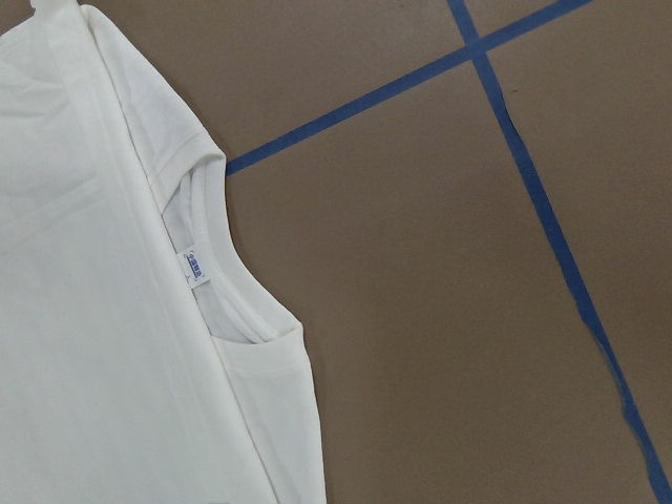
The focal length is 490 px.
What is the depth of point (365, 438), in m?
0.340
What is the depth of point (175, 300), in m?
0.375
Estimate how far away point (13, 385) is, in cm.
41.5
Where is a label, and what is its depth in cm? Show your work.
Position in the image: (192, 267)
Edge pixels: (186, 248), (200, 284)
Size in the image = sqrt((200 - 186)^2 + (284 - 248)^2) = 39 px
Real size: about 2.9 cm
Depth = focal length * real size / size in the image = 490 * 2.9 / 39 = 36.4 cm
